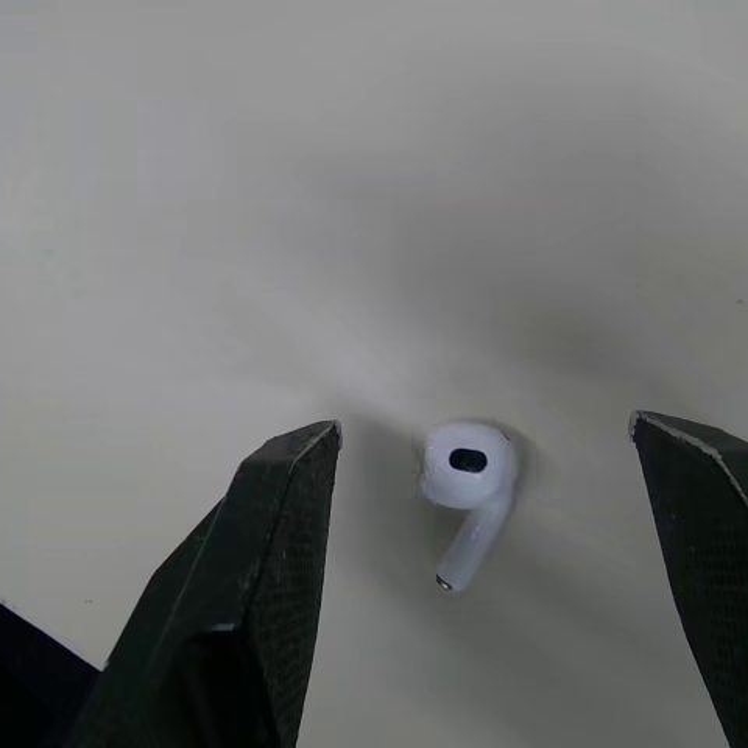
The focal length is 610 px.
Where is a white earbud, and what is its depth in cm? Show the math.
Position in the image: (472, 463)
Endpoints: (470, 423), (470, 578)
Size in pixels = 578 − 423 = 155 px
Actual size ≈ 3.1 cm
Distance from the camera = focal length × actual size / size in pixels = 610 × 3.1 / 155 = 12.2 cm
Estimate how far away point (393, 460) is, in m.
0.127
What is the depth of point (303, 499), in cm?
7.9
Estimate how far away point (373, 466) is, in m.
0.127
